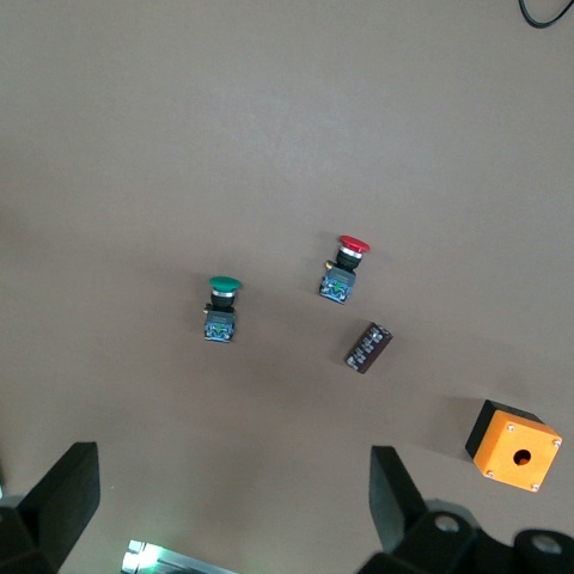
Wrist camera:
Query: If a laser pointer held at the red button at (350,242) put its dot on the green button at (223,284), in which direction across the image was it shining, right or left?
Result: left
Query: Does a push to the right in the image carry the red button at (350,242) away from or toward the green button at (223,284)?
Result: away from
